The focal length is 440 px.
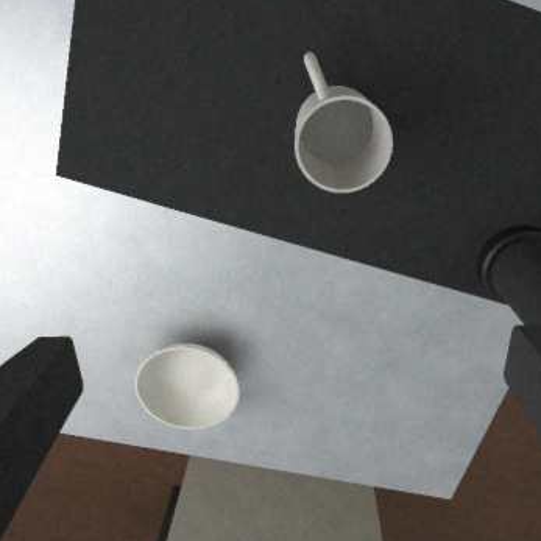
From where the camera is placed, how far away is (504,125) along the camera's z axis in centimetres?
41.2

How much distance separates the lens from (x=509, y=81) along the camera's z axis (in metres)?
0.392

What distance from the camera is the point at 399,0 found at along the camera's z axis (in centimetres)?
36.7

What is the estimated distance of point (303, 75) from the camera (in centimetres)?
40.4

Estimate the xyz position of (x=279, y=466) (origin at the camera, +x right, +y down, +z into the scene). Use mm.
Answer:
(16, 272, 657)

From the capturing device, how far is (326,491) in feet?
4.704

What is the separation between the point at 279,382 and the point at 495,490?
1.508 meters

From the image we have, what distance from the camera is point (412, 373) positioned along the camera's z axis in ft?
1.857

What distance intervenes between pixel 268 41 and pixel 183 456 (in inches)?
61.90

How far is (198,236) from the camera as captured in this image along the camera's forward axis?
1.622 feet

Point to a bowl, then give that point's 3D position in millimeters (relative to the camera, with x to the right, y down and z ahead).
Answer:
(187,387), at (-103, 146, 592)

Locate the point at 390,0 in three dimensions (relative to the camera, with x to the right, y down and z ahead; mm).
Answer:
(109, -244, 368)

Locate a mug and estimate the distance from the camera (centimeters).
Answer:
[340, 136], 42.5 centimeters

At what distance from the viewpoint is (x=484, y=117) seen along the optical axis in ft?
1.345
